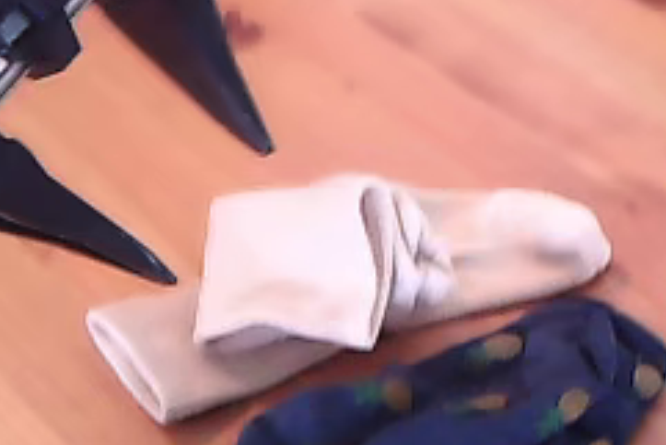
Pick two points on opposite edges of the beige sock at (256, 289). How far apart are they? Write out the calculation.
True size ≈ 20.5 cm
Opposite edges: (96, 343), (545, 193)
Apparent size = √((545 − 96)² + (343 − 193)²) = 473 px
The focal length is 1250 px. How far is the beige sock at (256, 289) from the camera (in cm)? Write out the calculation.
Depth = focal length × true size / apparent size = 1250 × 20.5 / 473 = 54.2 cm
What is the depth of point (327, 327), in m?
0.484
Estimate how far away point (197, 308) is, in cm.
51.2
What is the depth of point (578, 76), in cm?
67.7
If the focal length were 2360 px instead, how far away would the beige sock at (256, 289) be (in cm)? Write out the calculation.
Depth = focal length × true size / apparent size = 2360 × 20.5 / 473 = 102.3 cm
